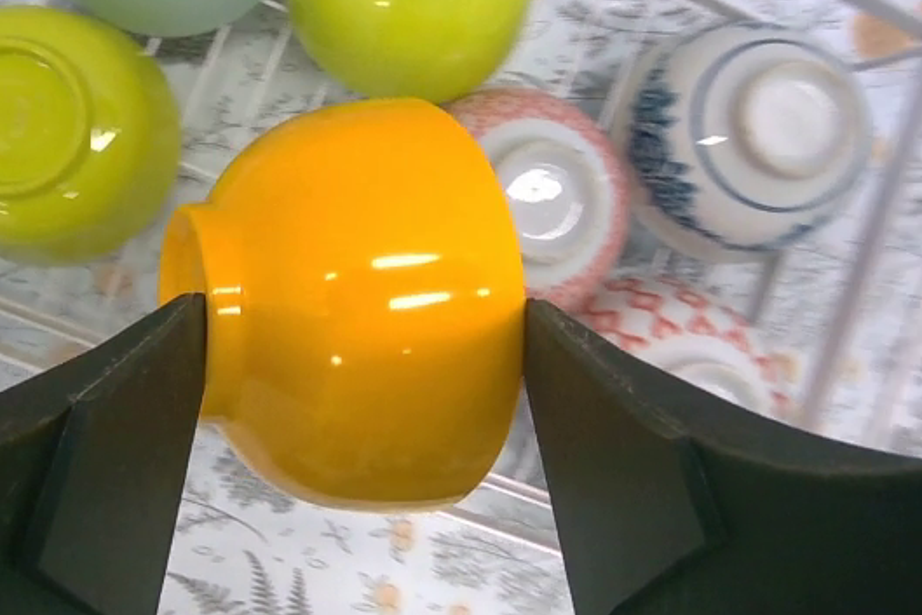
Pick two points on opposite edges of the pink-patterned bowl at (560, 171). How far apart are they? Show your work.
Actual size ≈ 9.2 cm
Opposite edges: (512, 87), (598, 283)
Size in pixels = √((598 − 512)² + (283 − 87)²) = 214 px
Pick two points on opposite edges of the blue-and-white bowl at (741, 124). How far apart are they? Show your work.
Actual size ≈ 10.3 cm
Opposite edges: (712, 28), (777, 249)
Size in pixels = √((777 − 712)² + (249 − 28)²) = 230 px
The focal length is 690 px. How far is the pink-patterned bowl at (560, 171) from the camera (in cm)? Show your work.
Distance = focal length × actual size / size in pixels = 690 × 9.2 / 214 = 29.7 cm
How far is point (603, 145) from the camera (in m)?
0.290
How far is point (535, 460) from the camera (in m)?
0.374
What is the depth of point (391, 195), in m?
0.143
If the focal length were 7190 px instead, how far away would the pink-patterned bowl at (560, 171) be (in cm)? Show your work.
Distance = focal length × actual size / size in pixels = 7190 × 9.2 / 214 = 309.1 cm
